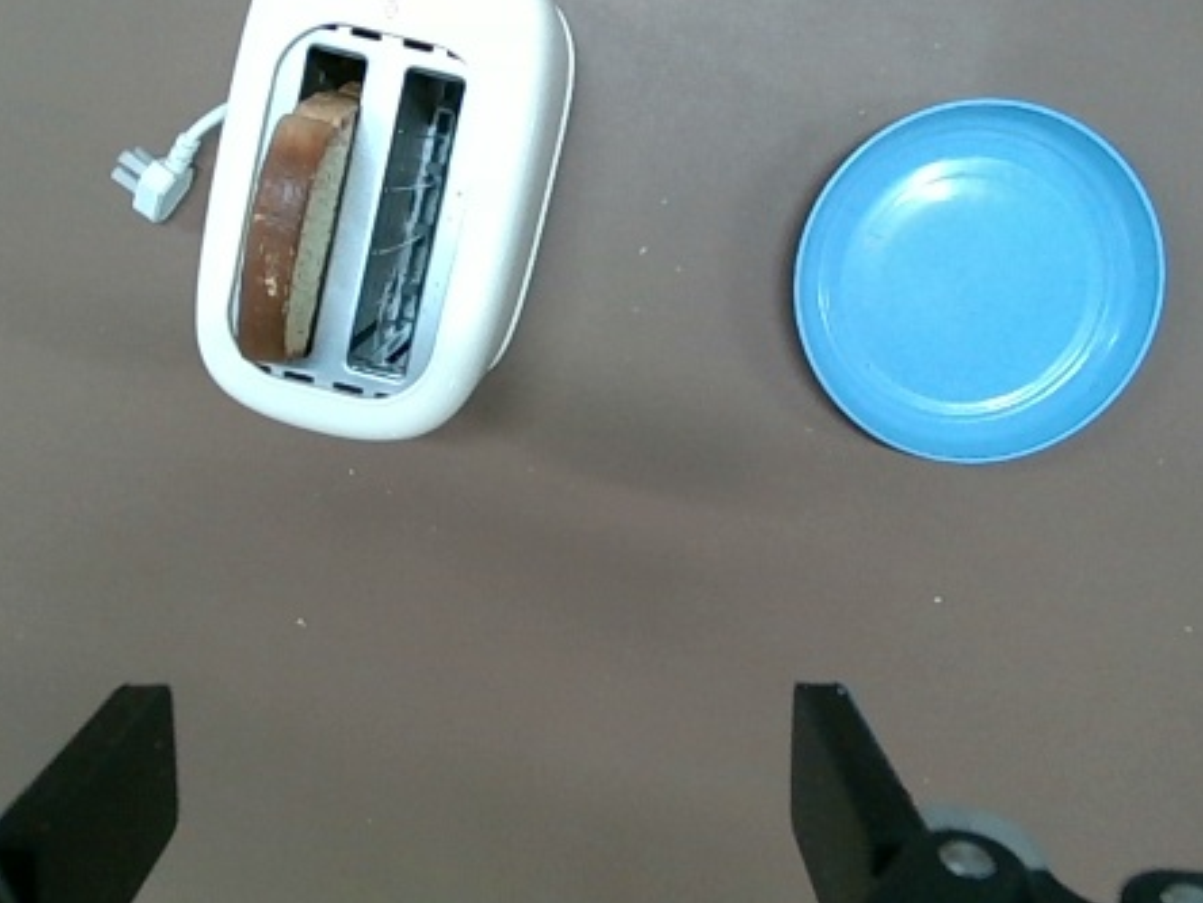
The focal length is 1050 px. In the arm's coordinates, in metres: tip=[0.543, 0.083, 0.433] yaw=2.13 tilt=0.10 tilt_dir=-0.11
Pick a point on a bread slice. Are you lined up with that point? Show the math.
Bread slice: pixel (288, 242)
Going straight down, the gripper lands at: (583, 290)
Error right in the picture ~ -0.099 m
Error up in the picture ~ 0.051 m
Picture right, in the arm's axes = (cos(yaw), sin(yaw)) = (cos(2.13), sin(2.13)) = (-0.531, 0.848)
Picture up, in the arm's axes = (-sin(yaw), cos(yaw)) = (-0.848, -0.531)
Move = error right * picture right + error up * picture up = -0.099 * (-0.531, 0.848) + 0.051 * (-0.848, -0.531) = (0.009, -0.111) m
Target = tip + move = (0.543, 0.083) + (0.009, -0.111) = (0.552, -0.028) m
Distance to move = sqrt(0.009**2 + (-0.111)**2) = 0.111 m
Lined up (within 0.02 m)? 0.111 >= 0.02, so no
